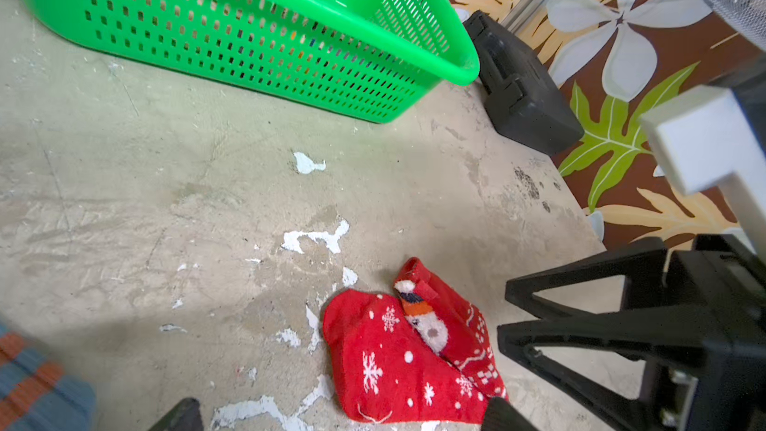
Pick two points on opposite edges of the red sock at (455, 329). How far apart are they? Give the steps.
True size ≈ 4.5 cm
Edges: (436, 353), (475, 307)
Size in pixels = √((475 - 436)² + (353 - 307)²) = 60 px
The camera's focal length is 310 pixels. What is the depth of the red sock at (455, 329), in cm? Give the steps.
Depth = focal length · true size / size in pixels = 310 · 4.5 / 60 = 23.2 cm
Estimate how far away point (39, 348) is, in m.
0.135
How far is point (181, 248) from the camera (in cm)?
18.2
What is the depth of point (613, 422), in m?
0.143
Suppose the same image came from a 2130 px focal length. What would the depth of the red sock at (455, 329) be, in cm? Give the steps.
Depth = focal length · true size / size in pixels = 2130 · 4.5 / 60 = 159.8 cm
